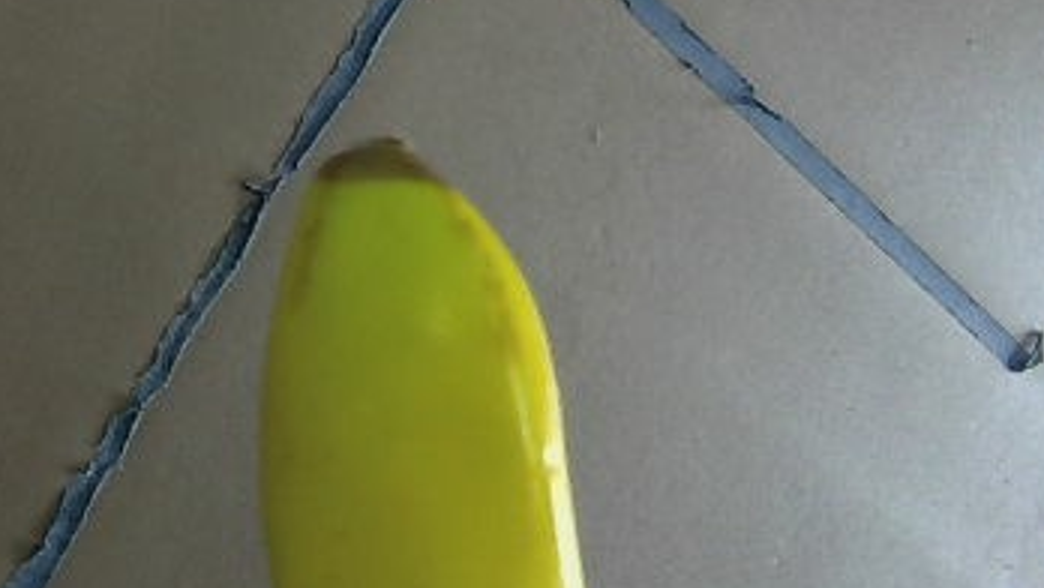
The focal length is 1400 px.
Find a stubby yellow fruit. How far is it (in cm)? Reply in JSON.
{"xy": [421, 544], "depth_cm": 12.8}
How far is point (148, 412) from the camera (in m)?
0.344
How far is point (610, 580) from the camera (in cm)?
42.5
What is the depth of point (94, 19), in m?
0.328
